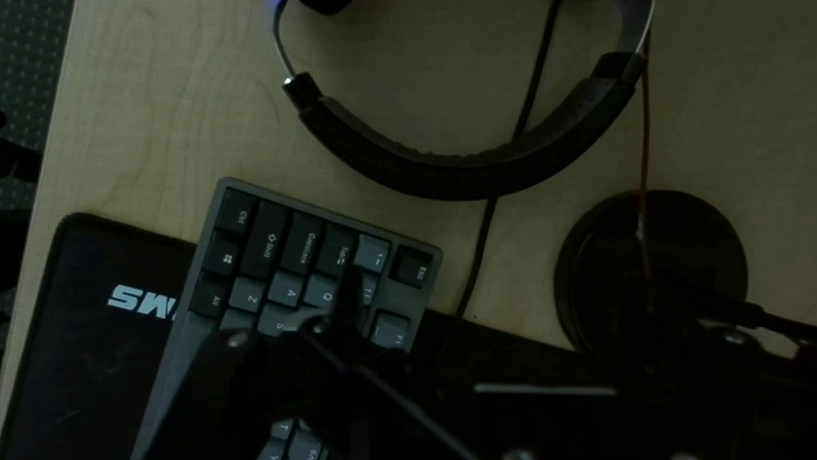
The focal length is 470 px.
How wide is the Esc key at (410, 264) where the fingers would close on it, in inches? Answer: 0.8 in
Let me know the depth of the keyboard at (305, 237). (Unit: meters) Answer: 0.252 m
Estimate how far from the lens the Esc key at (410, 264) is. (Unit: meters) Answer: 0.261 m
